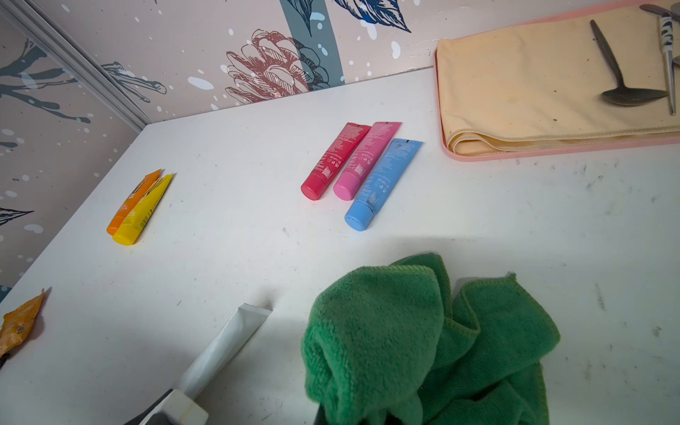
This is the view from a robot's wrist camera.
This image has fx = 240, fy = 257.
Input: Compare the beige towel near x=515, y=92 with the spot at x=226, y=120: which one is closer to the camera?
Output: The beige towel near x=515, y=92
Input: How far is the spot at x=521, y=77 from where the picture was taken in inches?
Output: Approximately 12.9 inches
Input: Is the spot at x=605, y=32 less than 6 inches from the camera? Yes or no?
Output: No
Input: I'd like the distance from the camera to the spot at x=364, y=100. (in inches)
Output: Approximately 16.4 inches
